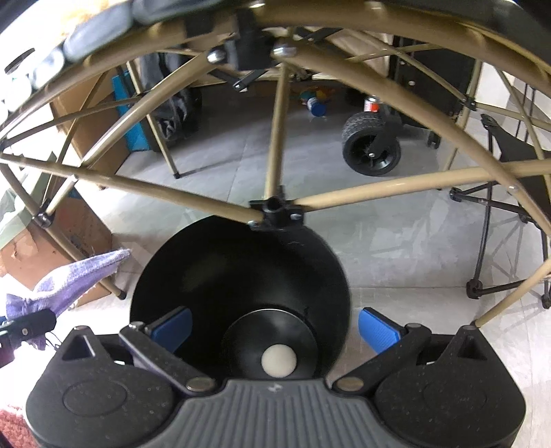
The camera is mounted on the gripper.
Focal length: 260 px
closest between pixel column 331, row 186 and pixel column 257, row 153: pixel column 331, row 186
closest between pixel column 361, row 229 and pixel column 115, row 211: pixel column 361, row 229
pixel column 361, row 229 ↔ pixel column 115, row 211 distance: 750 mm
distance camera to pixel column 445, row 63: 434 mm
